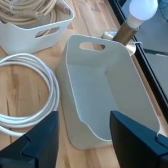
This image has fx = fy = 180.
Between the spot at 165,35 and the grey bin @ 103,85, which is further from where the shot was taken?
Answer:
That would be the spot at 165,35.
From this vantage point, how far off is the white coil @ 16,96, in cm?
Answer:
That's 30.2 cm.
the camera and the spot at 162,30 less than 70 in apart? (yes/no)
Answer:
No
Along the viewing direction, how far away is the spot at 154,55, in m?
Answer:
Roughly 2.423 m.
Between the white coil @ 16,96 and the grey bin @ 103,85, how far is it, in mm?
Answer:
Straight line: 193 mm.
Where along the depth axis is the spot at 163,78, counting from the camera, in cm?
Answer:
The camera is 223.4 cm from the spot at 163,78.
